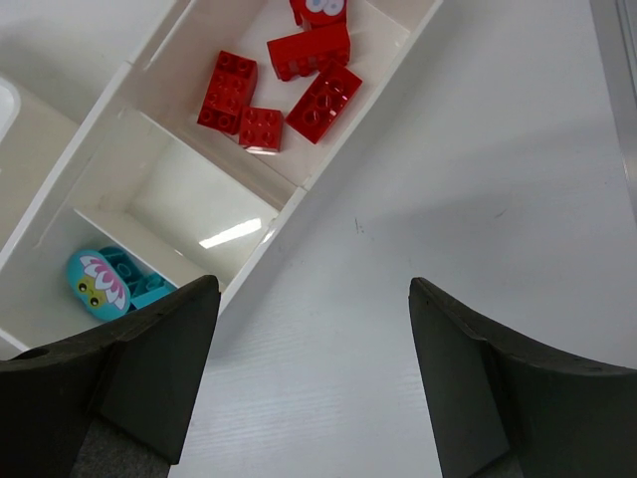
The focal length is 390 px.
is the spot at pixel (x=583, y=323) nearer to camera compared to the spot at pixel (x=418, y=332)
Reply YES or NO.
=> NO.
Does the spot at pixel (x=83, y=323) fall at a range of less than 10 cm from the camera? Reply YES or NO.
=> NO.
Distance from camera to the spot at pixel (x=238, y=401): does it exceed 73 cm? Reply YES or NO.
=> NO.
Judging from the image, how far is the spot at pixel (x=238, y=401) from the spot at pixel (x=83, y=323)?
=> ~14.5 cm.
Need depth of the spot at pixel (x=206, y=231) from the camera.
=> ~34.0 cm.
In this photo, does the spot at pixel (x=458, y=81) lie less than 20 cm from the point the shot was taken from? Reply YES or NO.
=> NO.
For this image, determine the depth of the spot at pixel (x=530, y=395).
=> ~6.0 cm.
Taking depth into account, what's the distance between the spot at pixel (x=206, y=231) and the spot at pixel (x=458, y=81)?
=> ~25.2 cm.
